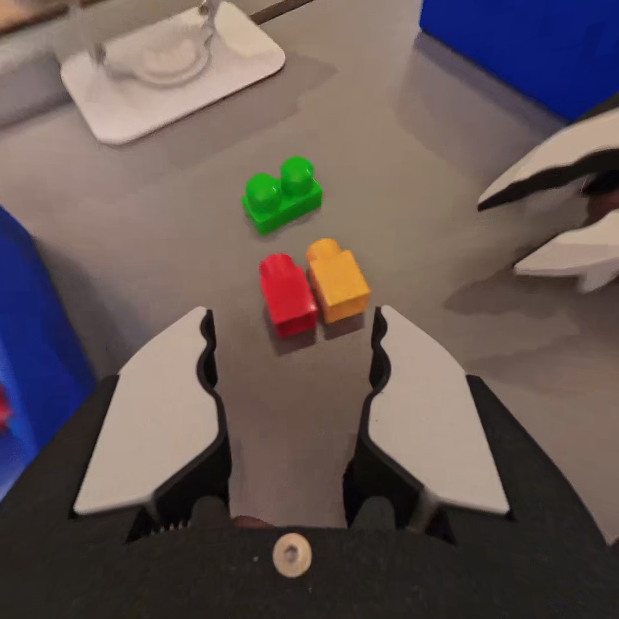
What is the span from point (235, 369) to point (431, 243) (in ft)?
0.62

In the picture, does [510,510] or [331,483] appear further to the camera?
[331,483]

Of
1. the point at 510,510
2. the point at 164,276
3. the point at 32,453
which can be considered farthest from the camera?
the point at 164,276

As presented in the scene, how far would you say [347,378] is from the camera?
8.98 inches

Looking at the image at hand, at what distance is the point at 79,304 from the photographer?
25.5cm

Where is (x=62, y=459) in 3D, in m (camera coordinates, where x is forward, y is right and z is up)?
(0.063, -0.052, -0.032)

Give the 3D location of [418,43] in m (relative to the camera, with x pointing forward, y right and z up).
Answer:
(0.391, 0.120, 0.296)

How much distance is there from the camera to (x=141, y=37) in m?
0.40

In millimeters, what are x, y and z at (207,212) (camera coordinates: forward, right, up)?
(295, -94, 86)

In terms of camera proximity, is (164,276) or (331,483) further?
(164,276)

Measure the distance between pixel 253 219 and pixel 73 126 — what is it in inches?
9.69

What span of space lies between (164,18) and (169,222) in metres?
0.32

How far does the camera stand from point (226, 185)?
308 mm

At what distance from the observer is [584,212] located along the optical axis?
0.29 m

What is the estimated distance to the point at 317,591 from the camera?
4.2cm

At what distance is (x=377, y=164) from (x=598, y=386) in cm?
24.9

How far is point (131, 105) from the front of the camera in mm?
353

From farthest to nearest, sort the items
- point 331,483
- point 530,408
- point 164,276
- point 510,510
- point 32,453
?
1. point 164,276
2. point 530,408
3. point 331,483
4. point 32,453
5. point 510,510

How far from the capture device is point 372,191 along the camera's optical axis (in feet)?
0.99

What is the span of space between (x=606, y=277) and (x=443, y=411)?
0.18m

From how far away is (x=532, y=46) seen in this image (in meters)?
0.32

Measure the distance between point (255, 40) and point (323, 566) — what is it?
1.633ft
